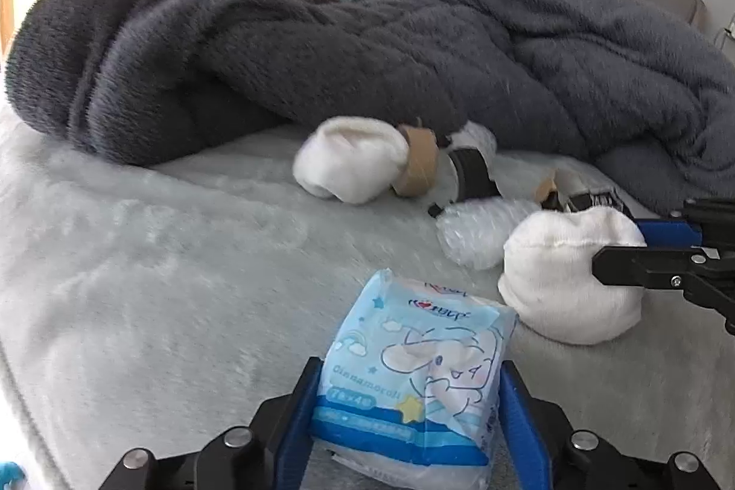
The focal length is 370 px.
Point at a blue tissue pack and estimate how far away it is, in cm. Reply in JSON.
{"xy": [407, 402], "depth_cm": 10.0}
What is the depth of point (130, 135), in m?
0.178
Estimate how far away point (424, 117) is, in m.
0.280
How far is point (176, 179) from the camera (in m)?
0.194
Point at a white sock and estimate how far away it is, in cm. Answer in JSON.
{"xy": [350, 160], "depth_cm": 19.7}
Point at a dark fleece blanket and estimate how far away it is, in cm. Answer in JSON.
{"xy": [156, 54], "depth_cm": 15.5}
